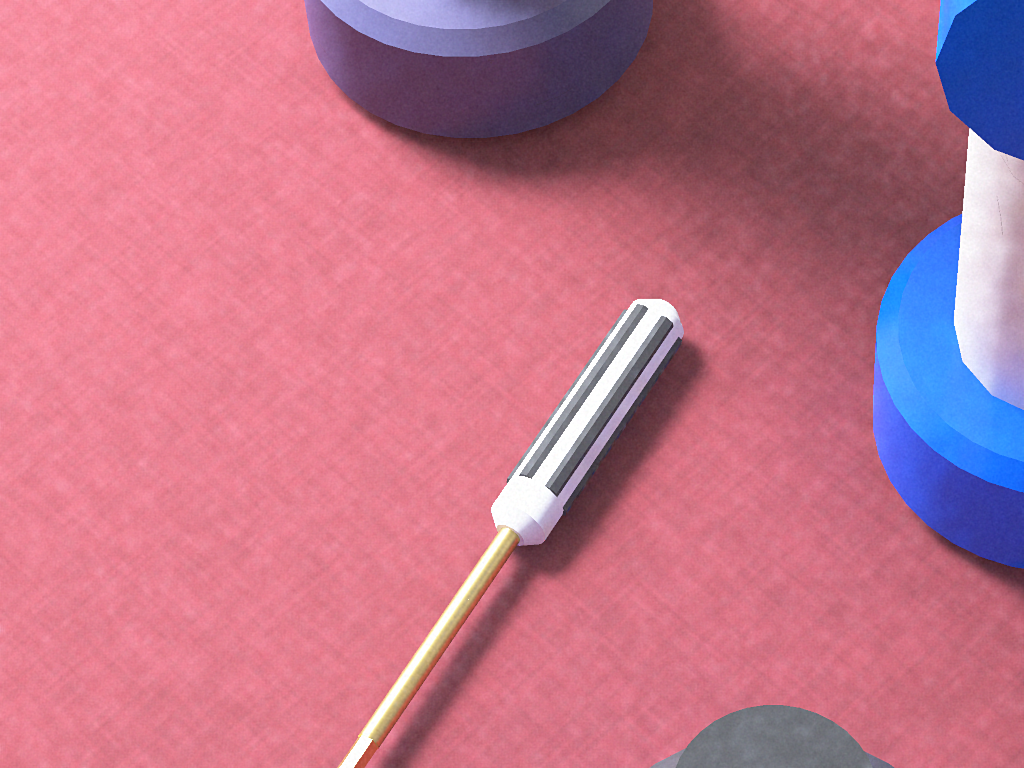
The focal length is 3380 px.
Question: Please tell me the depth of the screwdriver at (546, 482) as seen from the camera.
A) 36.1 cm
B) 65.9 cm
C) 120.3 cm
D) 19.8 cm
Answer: B)

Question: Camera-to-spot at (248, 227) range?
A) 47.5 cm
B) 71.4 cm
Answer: B)

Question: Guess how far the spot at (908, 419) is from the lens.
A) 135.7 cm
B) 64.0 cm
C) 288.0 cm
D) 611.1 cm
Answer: B)

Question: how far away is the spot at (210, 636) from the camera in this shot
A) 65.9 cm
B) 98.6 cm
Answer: A)

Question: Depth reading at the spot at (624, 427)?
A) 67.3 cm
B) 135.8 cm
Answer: A)

